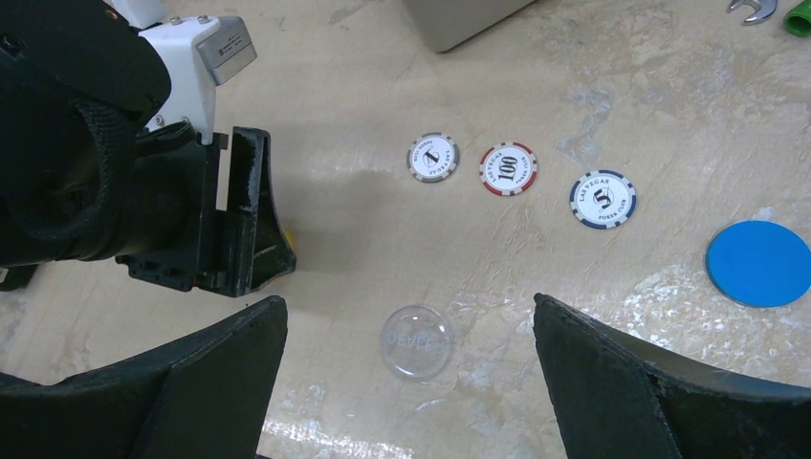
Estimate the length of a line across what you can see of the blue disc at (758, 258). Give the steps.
Real size ≈ 4.9 cm
Edge pixels: (758, 221), (758, 306)
Size in pixels = 306 - 221 = 85 px
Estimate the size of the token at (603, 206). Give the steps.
Real size ≈ 3.9 cm
Edge pixels: (603, 170), (603, 229)
Size in pixels = 229 - 170 = 59 px
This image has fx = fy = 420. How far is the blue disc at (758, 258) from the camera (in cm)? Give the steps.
Distance = focal length × real size / size in pixels = 420 × 4.9 / 85 = 24.2 cm
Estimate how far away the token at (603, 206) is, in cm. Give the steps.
Distance = focal length × real size / size in pixels = 420 × 3.9 / 59 = 27.8 cm
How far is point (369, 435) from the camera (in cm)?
28.2
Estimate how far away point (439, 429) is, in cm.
26.9
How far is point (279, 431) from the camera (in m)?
0.301
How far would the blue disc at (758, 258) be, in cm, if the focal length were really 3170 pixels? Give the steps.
Distance = focal length × real size / size in pixels = 3170 × 4.9 / 85 = 182.7 cm
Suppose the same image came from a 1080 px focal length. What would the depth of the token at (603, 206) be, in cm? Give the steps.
Distance = focal length × real size / size in pixels = 1080 × 3.9 / 59 = 71.4 cm
